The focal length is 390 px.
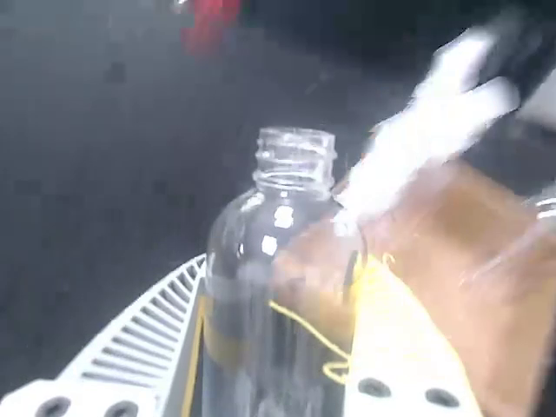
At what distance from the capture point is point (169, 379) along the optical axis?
0.082m

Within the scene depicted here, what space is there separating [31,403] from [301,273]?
0.192 feet

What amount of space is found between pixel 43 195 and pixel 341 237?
1.025 ft

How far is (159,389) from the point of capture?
0.262ft

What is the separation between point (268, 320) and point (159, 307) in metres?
0.028

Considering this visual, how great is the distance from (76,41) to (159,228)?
1.083 ft

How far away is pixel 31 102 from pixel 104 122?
8.4 cm

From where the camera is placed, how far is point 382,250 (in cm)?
32.6

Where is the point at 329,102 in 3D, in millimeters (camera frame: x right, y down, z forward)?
(74, -119, 468)

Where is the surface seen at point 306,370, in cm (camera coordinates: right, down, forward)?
(1.0, 4.1, 9.8)

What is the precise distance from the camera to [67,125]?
1.295 feet

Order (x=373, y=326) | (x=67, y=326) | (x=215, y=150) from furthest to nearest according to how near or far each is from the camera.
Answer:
(x=215, y=150)
(x=67, y=326)
(x=373, y=326)

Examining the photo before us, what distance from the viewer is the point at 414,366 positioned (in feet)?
0.266

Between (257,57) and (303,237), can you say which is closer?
(303,237)

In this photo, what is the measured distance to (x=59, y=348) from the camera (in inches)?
9.91

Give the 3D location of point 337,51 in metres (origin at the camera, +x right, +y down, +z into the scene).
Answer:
(0.102, -0.220, 0.574)

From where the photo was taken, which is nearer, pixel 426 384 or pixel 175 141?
pixel 426 384

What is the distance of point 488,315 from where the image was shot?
0.978 ft

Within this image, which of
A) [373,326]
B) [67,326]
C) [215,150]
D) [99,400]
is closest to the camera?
[99,400]

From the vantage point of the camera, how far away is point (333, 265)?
0.098 metres

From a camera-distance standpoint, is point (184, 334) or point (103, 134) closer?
point (184, 334)

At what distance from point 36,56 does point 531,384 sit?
568mm

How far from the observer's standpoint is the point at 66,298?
0.274 m
